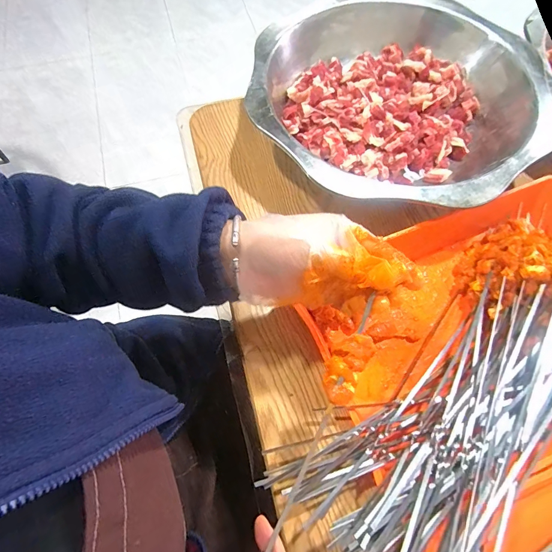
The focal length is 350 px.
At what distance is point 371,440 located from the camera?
0.324 m

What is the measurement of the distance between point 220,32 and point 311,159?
1.634m

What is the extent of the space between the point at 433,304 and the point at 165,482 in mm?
316

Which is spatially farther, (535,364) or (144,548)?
(535,364)

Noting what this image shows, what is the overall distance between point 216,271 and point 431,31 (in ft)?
1.455

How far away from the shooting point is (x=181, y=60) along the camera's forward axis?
158.1 centimetres

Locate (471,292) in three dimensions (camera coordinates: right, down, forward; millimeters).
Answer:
(209, 17, 394)

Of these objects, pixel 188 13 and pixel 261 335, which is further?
pixel 188 13

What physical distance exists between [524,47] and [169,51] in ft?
5.269

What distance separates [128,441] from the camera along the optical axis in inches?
7.98

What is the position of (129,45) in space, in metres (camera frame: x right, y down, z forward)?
(-0.706, -1.113, 1.588)

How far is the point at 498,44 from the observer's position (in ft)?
1.344

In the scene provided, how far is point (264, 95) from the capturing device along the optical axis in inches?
16.34

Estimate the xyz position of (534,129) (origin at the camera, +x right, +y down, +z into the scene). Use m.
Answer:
(0.283, -0.162, 0.402)

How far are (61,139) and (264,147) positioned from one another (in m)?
1.280

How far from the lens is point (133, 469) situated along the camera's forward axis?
0.220 meters

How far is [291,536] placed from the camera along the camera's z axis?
0.320 m

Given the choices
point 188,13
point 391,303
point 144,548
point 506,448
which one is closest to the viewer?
point 144,548

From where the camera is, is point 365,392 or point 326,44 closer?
point 365,392

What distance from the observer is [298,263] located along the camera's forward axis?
10.47 inches

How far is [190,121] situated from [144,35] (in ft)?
5.177

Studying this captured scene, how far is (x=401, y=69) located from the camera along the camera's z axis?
19.94 inches

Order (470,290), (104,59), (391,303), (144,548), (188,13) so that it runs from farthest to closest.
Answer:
(188,13)
(104,59)
(470,290)
(391,303)
(144,548)
